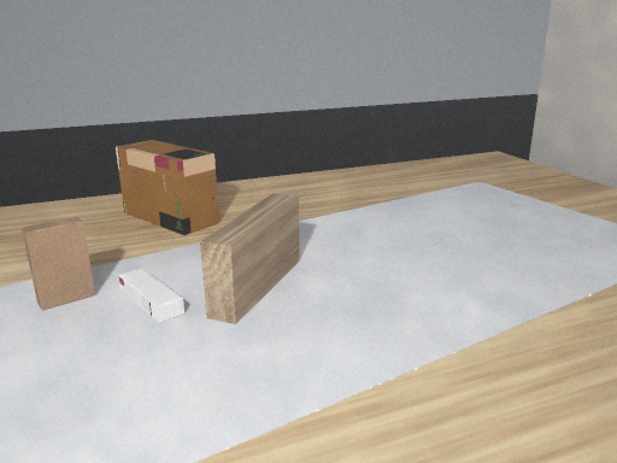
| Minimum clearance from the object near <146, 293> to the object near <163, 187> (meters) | 0.09 |
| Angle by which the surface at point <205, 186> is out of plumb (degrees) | 0 |
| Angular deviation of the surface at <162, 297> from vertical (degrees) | 89 |
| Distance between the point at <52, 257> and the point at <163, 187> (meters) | 0.15 |
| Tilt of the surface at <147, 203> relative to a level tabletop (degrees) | 90 |
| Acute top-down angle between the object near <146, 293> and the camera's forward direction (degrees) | 40 |
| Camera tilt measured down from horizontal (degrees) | 21 |
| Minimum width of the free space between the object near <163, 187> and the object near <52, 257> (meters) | 0.11 |
